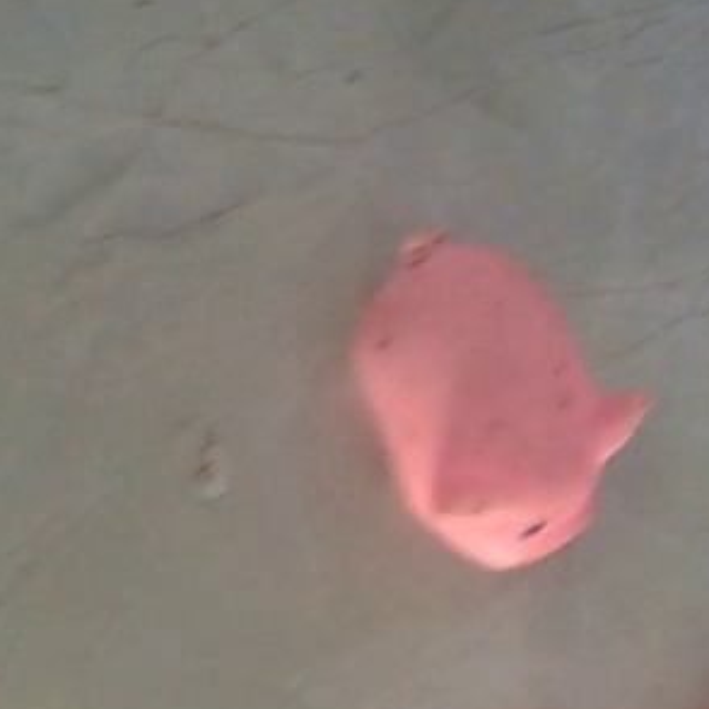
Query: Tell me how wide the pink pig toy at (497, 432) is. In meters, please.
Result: 0.043
